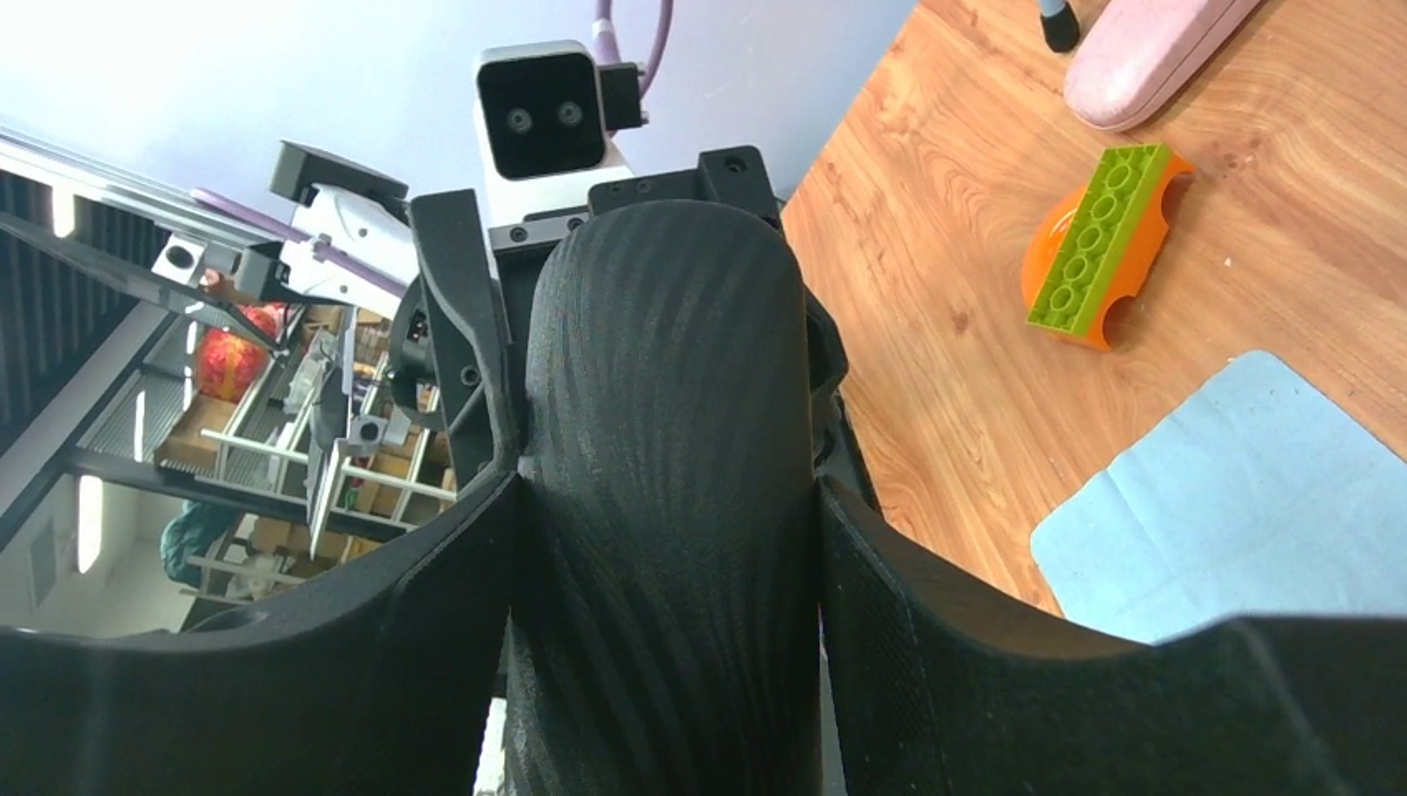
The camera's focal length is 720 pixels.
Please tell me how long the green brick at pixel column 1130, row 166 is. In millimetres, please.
The physical length of the green brick at pixel column 1130, row 166 comes to roughly 96 mm.

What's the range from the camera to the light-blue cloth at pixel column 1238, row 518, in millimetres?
The light-blue cloth at pixel column 1238, row 518 appears at a camera distance of 281 mm.

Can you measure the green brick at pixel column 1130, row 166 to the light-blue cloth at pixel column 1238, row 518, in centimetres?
The Euclidean distance from the green brick at pixel column 1130, row 166 to the light-blue cloth at pixel column 1238, row 518 measures 17.1 cm.

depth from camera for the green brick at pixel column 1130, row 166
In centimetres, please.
From where the picture was taken, the green brick at pixel column 1130, row 166 is about 34.3 cm away.

